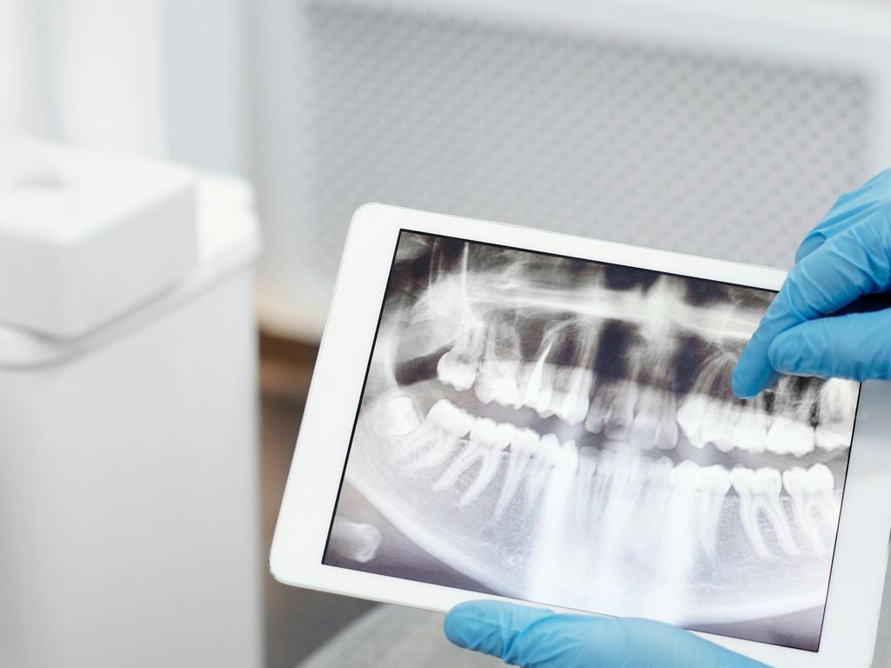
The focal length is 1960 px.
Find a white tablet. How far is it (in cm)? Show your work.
Position in the image: (587, 445)
Edges: (315, 370), (886, 530)
Span in the image = sqrt((886 - 315)^2 + (530 - 370)^2) = 593 px
Physical span ≈ 24.7 cm
Distance from the camera = focal length * physical span / span in the image = 1960 * 24.7 / 593 = 81.6 cm
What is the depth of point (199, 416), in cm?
104.6
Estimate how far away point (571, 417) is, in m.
0.82
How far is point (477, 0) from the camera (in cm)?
143.6
